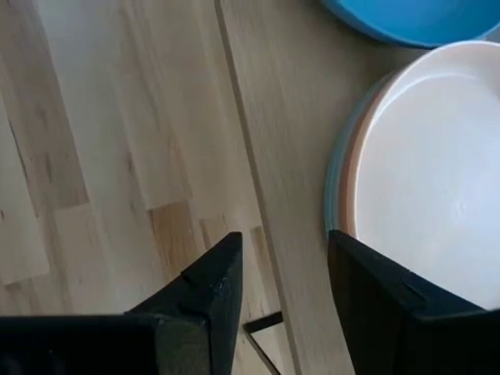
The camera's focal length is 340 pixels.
> Would the blue plate at (416, 16) get closer to the centre if the camera's view shifted left?
no
> Suppose the picture is rotated 270 degrees clockwise. Is the pale pink plate at (468, 177) then in the bottom or top half?
top
